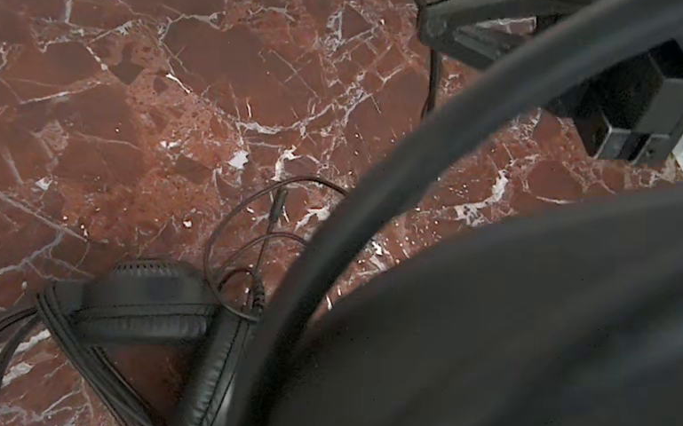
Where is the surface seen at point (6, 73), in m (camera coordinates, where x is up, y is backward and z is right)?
(0.114, -0.475, -0.294)

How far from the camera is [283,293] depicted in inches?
3.29

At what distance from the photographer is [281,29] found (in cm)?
61.9

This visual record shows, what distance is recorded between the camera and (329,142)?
59.8 centimetres

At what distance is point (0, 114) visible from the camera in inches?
18.21

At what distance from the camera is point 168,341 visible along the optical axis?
0.382m

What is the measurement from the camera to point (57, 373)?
42.7 cm

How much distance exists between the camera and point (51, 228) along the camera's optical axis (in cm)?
45.4

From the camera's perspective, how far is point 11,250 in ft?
1.431

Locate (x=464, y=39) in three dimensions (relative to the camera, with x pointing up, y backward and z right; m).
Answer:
(0.074, -0.276, 0.053)

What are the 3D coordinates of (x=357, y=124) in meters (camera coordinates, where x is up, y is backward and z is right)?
(0.087, -0.620, 0.011)

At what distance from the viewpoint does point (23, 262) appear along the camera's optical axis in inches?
17.21
